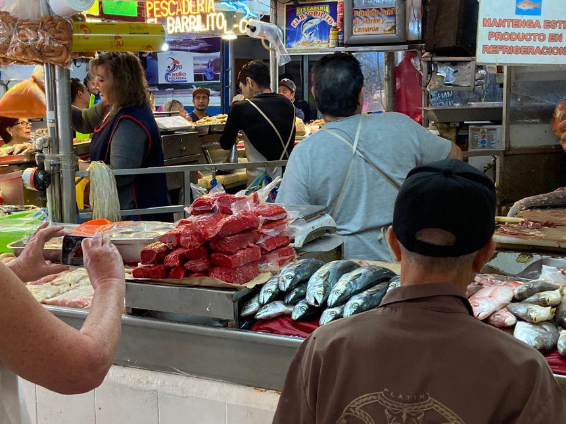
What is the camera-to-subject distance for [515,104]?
6.51 metres

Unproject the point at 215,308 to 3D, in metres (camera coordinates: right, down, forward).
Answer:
(-0.23, 0.34, 2.68)

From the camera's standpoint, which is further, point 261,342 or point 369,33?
point 369,33

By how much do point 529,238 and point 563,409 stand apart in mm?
3048

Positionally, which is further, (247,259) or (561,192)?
(561,192)

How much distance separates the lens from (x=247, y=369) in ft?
8.69

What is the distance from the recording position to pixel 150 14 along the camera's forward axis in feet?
37.7

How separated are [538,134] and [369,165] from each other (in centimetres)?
336

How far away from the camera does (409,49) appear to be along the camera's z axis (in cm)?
600

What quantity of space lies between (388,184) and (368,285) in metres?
1.13

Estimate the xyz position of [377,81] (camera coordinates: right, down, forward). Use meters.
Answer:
(1.59, -2.25, 13.48)

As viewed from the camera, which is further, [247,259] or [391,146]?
[391,146]

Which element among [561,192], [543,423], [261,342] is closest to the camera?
[543,423]

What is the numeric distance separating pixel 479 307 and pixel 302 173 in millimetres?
1476

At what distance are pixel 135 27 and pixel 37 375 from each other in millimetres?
2493

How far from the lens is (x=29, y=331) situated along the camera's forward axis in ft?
5.64

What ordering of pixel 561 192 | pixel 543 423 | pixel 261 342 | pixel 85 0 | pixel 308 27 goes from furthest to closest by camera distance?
pixel 308 27 > pixel 561 192 > pixel 85 0 > pixel 261 342 > pixel 543 423

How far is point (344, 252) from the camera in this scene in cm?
362

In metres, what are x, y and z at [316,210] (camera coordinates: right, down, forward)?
(0.15, -0.01, 3.50)

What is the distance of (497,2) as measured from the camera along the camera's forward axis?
3.90 metres

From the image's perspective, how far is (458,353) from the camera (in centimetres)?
155

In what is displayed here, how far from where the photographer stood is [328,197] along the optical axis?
3.76 m

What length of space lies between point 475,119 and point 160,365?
5128 millimetres
